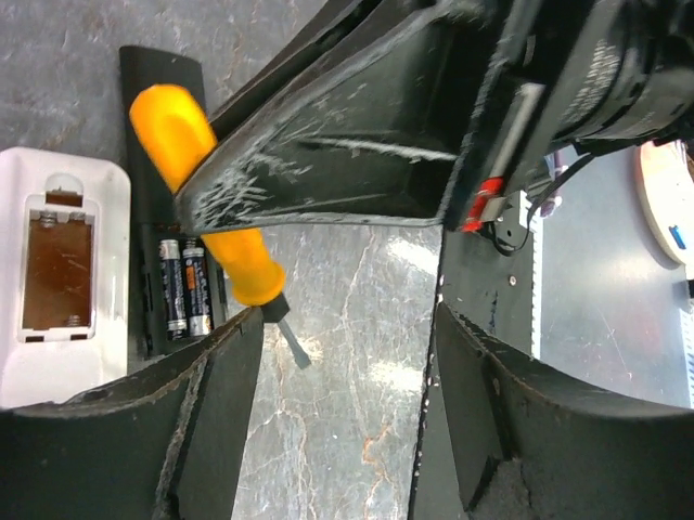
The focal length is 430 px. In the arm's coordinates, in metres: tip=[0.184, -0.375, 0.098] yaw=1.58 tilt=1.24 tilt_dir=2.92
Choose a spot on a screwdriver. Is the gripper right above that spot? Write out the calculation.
Screwdriver: at (175, 132)
Going straight down, the gripper lands at: (250, 341)
Gap right in the image ≈ -0.068 m
Gap up in the image ≈ 0.034 m
Image right, in the arm's axes = (cos(yaw), sin(yaw)) = (cos(1.58), sin(1.58)) = (-0.009, 1.000)
Image up, in the arm's axes = (-sin(yaw), cos(yaw)) = (-1.000, -0.009)
Move = gap right * image right + gap up * image up = -0.068 * (-0.009, 1.000) + 0.034 * (-1.000, -0.009) = (-0.033, -0.068) m
New position = tip + move = (0.184, -0.375) + (-0.033, -0.068) = (0.151, -0.443) m
Distance to move = sqrt((-0.033)^2 + (-0.068)^2) = 0.076 m
Lined up (within 0.02 m)? 0.076 >= 0.02, so no
